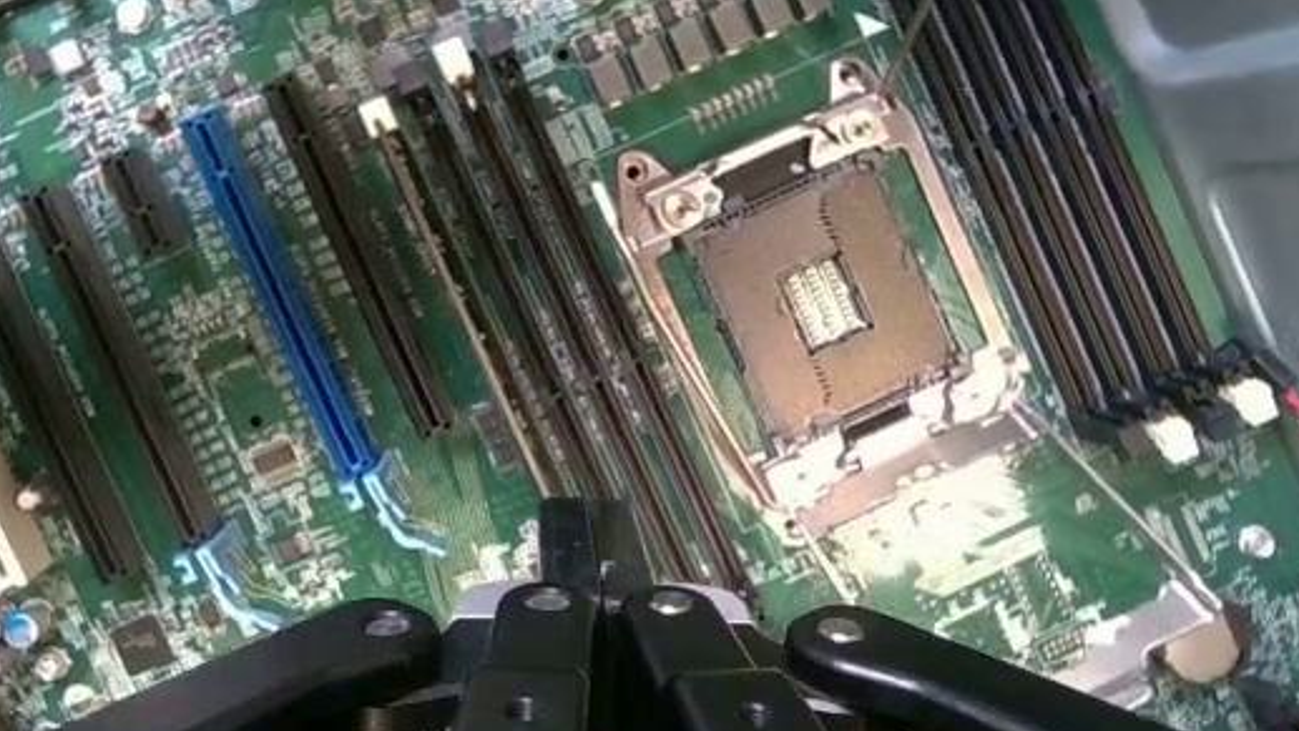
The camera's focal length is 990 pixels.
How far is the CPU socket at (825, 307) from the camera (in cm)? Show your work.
Real size ≈ 8.7 cm
Opposite edges: (751, 146), (903, 477)
Apparent size = √((903 − 751)² + (477 − 146)²) = 364 px
Depth = focal length × real size / apparent size = 990 × 8.7 / 364 = 23.7 cm
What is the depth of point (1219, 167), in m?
0.224
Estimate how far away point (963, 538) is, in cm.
23.8
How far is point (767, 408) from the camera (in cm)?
23.4
